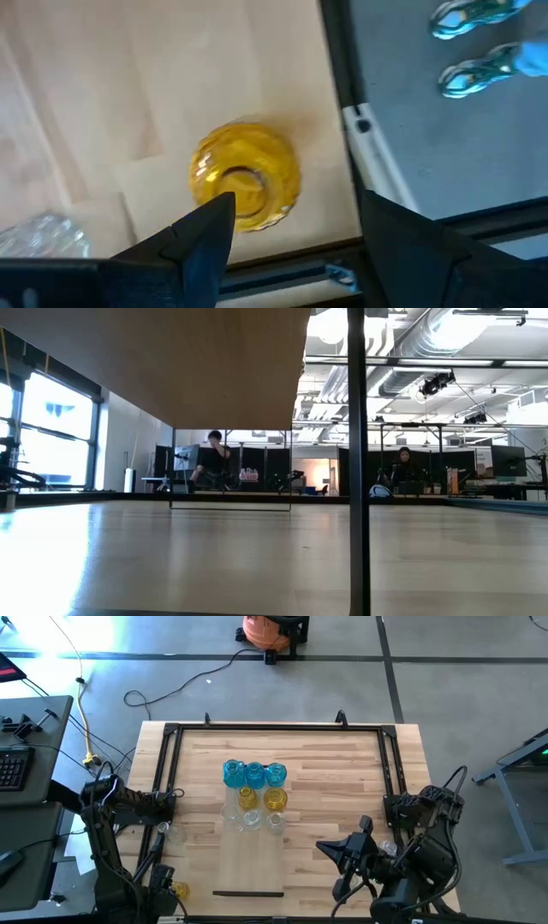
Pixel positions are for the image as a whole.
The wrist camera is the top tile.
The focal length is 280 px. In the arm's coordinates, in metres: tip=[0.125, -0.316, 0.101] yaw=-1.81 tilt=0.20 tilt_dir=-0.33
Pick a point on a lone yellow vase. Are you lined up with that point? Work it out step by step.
Lone yellow vase: at (245, 175)
Spot straight below the gripper: (295, 185)
Gap right in the picture ≈ -0.023 m
Gap up in the picture ≈ 0.007 m
Picture right, in the arm's axes = (cos(yaw), sin(yaw)) = (cos(-1.81), sin(-1.81)) = (-0.237, -0.972)
Picture up, in the arm's axes = (-sin(yaw), cos(yaw)) = (0.972, -0.237)
Move = gap right * picture right + gap up * picture up = -0.023 * (-0.237, -0.972) + 0.007 * (0.972, -0.237) = (0.012, 0.021) m
Goal = tip + move = (0.125, -0.316) + (0.012, 0.021) = (0.137, -0.295) m
Length of the move = sqrt(0.012^2 + 0.021^2) = 0.024 m
Lined up (within 0.02 m)? 0.024 >= 0.02, so no
